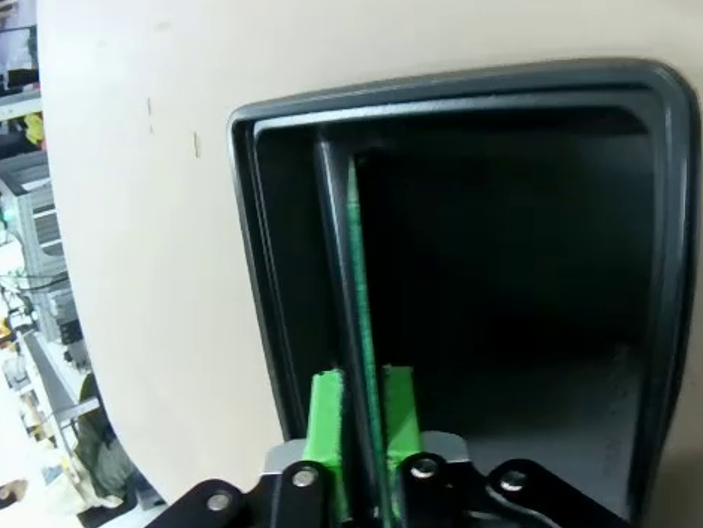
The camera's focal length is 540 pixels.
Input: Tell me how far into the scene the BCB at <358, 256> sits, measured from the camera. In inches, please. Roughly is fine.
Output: Approx. 7 in
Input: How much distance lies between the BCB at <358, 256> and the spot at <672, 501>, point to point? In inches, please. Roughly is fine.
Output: Approx. 5 in
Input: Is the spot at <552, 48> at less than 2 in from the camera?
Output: Nope
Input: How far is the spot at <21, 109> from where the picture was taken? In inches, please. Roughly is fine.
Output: Approx. 64 in
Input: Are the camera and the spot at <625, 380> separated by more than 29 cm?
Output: Nope
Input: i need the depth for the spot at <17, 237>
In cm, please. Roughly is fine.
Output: Approx. 180 cm
